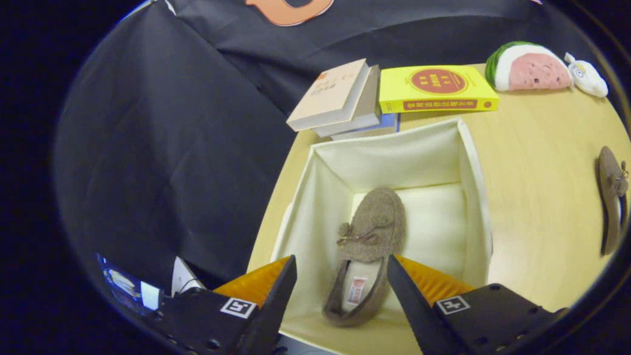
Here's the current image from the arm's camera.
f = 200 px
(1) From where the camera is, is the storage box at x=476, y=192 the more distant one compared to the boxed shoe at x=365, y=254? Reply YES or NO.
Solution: NO
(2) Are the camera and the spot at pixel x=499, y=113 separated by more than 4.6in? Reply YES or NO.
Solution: YES
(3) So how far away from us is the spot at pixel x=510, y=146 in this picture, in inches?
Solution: About 8.5in
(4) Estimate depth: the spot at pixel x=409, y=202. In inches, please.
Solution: About 11.0in
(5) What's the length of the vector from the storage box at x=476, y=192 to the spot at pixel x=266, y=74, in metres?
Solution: About 0.908m
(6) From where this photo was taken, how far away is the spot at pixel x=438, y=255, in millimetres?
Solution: About 209mm
